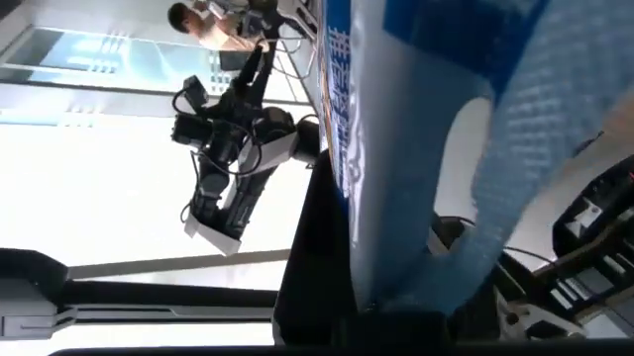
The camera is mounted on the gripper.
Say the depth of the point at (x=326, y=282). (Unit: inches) The camera is 3.0 in from the point at (x=326, y=282).
